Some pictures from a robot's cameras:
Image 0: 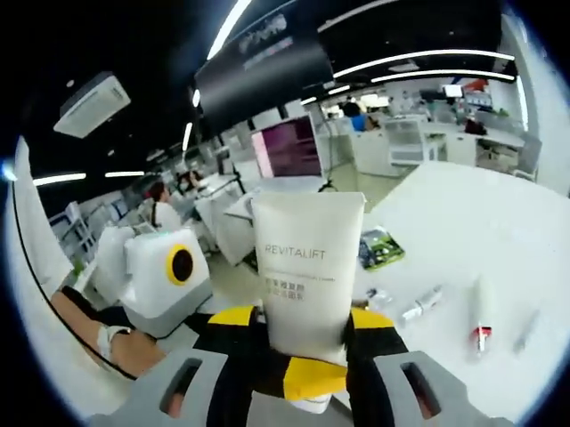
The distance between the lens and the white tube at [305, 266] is 82 millimeters.
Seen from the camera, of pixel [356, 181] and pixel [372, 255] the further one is pixel [356, 181].
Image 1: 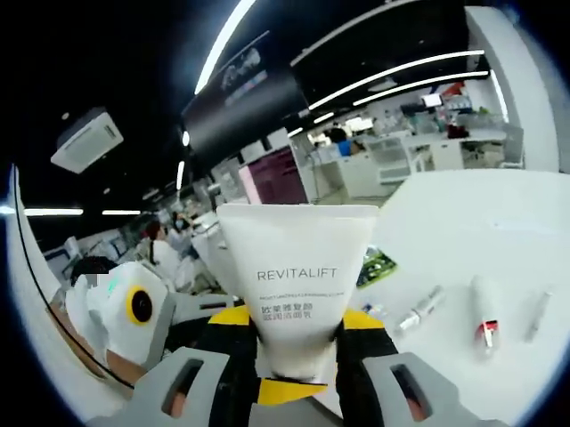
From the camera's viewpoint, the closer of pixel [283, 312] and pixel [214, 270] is pixel [283, 312].
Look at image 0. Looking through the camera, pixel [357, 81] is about 4052 millimeters away.
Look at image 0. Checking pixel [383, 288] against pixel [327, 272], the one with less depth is pixel [327, 272].
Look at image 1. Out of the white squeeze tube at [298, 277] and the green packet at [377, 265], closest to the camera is the white squeeze tube.
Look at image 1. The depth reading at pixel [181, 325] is 124 millimeters.
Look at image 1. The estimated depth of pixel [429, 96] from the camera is 3003 millimeters.
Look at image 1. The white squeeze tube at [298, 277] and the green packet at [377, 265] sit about 448 millimeters from each other.
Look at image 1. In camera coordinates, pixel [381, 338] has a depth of 70 millimeters.
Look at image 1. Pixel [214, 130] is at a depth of 636 millimeters.
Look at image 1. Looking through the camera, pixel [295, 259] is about 68 millimeters away.
